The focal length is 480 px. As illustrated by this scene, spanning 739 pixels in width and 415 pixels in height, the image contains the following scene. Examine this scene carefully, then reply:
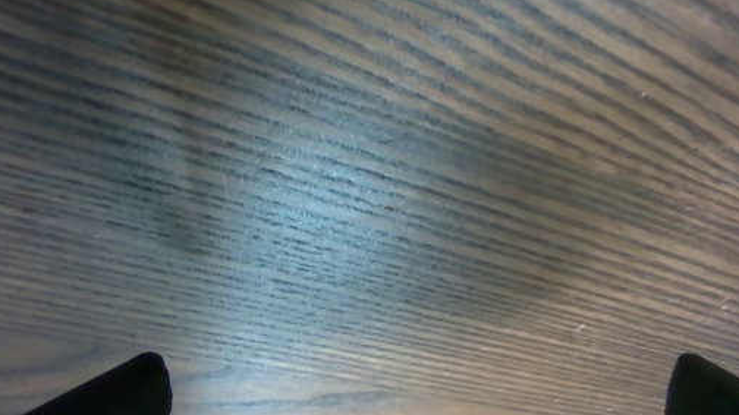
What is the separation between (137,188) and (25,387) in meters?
0.08

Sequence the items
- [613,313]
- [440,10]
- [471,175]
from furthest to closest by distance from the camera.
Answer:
1. [613,313]
2. [471,175]
3. [440,10]

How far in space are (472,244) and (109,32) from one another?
84 millimetres

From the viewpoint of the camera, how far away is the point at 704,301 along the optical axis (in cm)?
12.9

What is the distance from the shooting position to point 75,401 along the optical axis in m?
0.08

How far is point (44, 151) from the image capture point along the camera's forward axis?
0.316 feet

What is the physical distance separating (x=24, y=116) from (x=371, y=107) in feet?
0.21

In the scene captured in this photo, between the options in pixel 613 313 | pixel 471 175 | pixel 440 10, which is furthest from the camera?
pixel 613 313

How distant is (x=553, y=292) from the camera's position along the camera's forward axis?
125mm

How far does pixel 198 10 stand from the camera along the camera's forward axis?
0.265 ft

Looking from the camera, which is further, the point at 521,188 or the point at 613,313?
the point at 613,313

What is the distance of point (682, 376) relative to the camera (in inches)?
3.07

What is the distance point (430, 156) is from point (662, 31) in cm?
4.9

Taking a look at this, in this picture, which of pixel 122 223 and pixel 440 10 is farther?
pixel 122 223

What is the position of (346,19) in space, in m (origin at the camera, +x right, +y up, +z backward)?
(-0.004, 0.032, -0.082)

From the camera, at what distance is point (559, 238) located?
0.11 m

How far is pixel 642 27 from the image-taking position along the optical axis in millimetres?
82

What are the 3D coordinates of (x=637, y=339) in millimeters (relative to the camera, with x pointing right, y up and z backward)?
(82, -41, -139)

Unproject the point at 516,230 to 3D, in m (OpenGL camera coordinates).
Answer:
(0.035, -0.006, -0.111)

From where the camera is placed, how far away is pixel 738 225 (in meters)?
0.11

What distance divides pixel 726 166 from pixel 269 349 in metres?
0.12

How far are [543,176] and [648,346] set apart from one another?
0.265 ft
